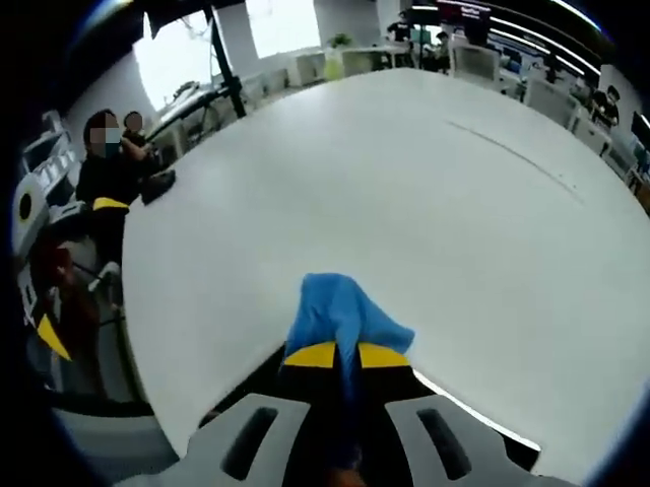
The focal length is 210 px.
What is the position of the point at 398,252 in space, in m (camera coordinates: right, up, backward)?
(0.053, -0.004, -0.171)

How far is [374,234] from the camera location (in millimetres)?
184

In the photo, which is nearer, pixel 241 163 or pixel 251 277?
pixel 251 277

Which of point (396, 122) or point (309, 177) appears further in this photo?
point (396, 122)

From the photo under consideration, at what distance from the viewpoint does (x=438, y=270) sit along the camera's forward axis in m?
0.156

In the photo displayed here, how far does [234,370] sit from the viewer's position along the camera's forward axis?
0.130 meters

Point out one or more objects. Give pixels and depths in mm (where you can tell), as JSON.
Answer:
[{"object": "cloth", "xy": [340, 317], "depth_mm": 114}, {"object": "seated person", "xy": [106, 172]}]

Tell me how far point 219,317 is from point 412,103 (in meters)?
0.507

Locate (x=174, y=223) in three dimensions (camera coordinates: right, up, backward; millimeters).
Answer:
(-230, 34, -245)

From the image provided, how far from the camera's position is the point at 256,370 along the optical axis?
0.415 ft

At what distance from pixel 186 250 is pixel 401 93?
0.563 metres

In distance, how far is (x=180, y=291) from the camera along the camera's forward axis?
178mm

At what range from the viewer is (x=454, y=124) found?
30.3cm

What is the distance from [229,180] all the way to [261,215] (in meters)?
0.114

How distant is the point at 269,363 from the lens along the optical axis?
12.8cm

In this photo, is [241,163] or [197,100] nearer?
[241,163]

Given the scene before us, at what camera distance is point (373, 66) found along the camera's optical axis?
3.096 m

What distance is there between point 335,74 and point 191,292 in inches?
166.23
